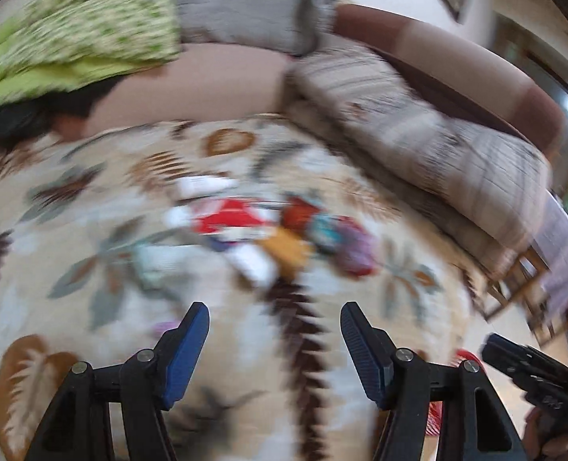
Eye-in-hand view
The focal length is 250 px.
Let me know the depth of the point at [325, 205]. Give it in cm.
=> about 40.7 cm
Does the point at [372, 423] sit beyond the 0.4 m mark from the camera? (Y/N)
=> N
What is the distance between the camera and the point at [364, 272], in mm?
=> about 290 mm
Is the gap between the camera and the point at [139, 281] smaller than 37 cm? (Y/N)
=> Y
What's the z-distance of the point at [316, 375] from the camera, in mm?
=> about 194 mm
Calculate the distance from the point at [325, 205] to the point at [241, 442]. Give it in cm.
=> about 35.7 cm
